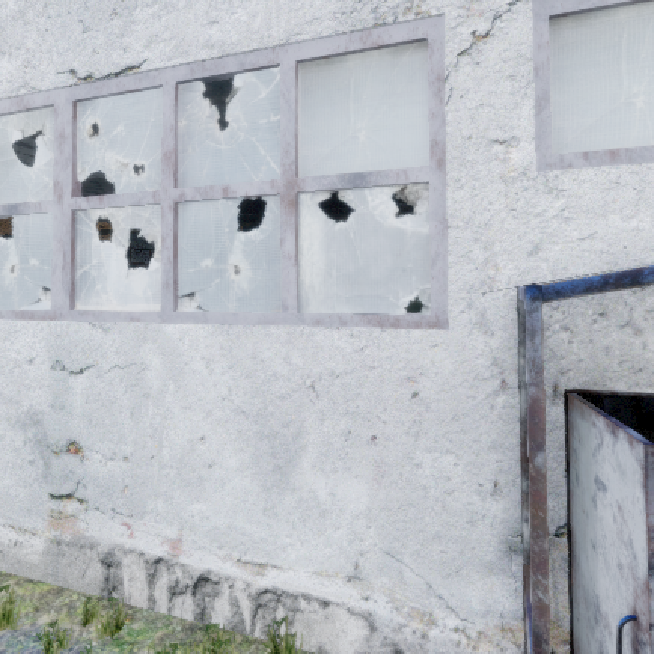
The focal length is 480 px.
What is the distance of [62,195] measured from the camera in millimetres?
5062

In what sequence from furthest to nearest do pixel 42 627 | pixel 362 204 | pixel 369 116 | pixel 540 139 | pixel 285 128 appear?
1. pixel 362 204
2. pixel 369 116
3. pixel 42 627
4. pixel 285 128
5. pixel 540 139

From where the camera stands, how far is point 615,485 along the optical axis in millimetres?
2716

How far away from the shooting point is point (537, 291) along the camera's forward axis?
6.83 feet

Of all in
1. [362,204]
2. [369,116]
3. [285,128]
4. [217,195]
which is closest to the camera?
[285,128]

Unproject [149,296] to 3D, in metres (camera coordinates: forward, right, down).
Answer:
(18.63, -6.80, -1.27)

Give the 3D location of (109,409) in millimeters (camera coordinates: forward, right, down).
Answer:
(4959, -2165, 789)

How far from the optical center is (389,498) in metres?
4.02

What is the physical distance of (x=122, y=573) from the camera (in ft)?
16.5

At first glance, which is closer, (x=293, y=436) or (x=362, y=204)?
(x=293, y=436)

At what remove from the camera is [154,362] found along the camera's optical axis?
473cm

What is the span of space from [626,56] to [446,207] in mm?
6944

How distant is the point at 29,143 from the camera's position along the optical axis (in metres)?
12.6

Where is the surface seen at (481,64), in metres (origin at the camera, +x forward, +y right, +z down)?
(3.49, 1.19, -2.03)

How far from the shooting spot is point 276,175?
16.2 m

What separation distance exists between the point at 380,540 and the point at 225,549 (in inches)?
57.5

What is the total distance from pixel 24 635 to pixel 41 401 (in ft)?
6.74

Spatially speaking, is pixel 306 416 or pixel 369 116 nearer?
pixel 306 416

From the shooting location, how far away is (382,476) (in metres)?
4.03

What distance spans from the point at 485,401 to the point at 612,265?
1.32 m

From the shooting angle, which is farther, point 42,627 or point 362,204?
point 362,204

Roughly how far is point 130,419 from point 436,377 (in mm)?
3012

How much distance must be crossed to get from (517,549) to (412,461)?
3.08 feet
